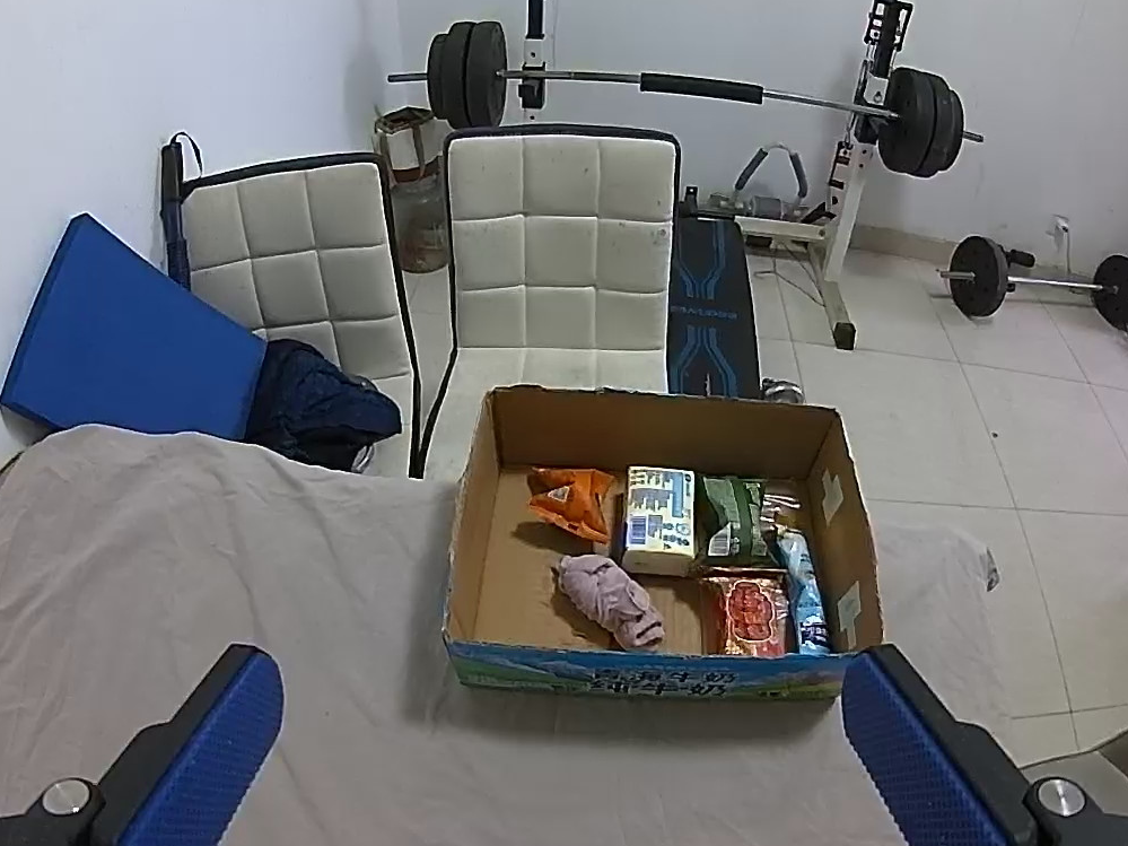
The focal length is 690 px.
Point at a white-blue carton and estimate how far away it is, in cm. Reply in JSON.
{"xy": [659, 521], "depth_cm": 60.8}
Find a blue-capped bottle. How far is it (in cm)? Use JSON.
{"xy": [803, 607], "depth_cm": 56.8}
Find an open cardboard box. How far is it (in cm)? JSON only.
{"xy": [656, 680], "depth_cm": 50.3}
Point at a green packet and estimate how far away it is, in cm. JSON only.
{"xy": [729, 519], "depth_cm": 60.0}
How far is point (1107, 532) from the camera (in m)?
1.477
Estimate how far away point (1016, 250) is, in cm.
217.1
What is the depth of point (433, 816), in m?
0.478
